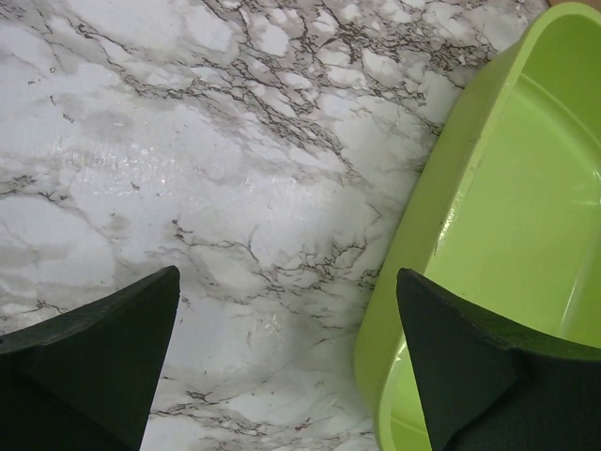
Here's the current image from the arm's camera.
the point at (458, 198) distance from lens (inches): 9
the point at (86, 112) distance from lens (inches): 9
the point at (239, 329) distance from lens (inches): 10
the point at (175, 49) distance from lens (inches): 9
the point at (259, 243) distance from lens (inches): 11
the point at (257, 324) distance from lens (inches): 11
